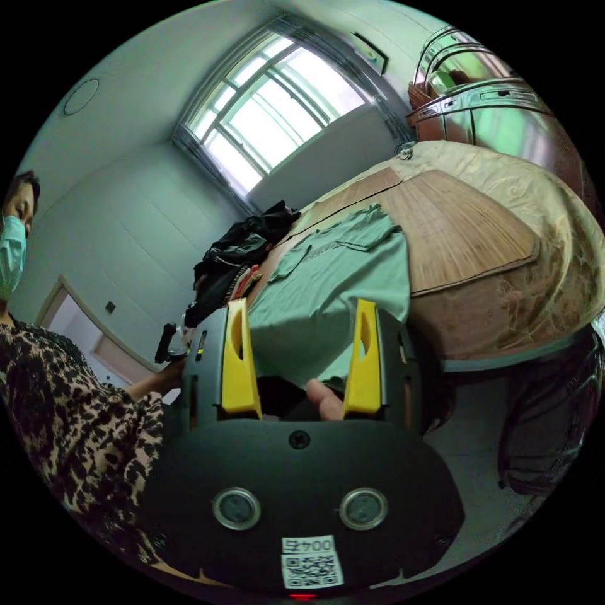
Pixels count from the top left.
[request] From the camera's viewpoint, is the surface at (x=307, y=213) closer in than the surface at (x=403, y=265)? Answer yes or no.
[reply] No
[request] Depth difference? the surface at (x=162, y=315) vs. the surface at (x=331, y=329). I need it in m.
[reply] 1.407 m
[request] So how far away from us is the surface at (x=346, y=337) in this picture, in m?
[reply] 0.332 m
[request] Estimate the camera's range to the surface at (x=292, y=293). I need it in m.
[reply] 0.553 m
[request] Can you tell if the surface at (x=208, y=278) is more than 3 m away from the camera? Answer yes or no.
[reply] No
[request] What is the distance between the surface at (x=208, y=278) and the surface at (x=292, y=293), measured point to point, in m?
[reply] 1.050 m
